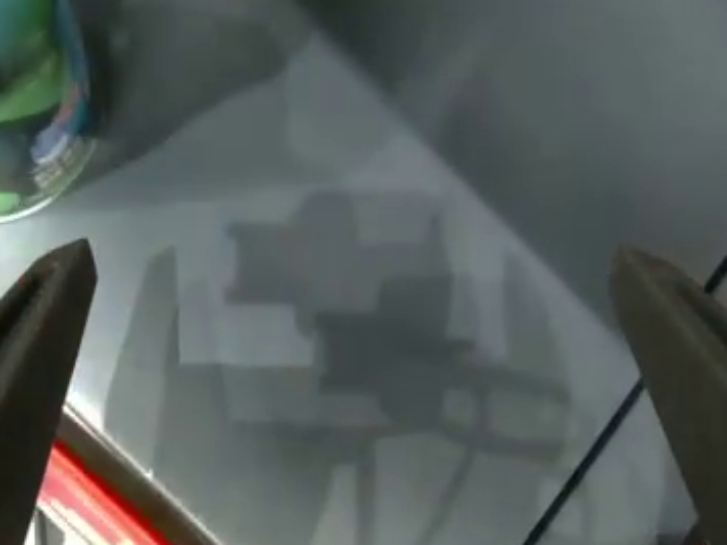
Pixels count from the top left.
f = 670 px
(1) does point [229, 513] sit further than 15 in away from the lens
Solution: nope
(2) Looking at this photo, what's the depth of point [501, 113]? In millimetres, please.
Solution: 247 mm
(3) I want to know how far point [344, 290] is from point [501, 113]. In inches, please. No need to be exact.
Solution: 4 in
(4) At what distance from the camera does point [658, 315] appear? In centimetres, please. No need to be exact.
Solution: 11 cm
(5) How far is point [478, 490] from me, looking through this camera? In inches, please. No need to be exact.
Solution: 8 in
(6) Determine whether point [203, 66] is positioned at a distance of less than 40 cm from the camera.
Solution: yep
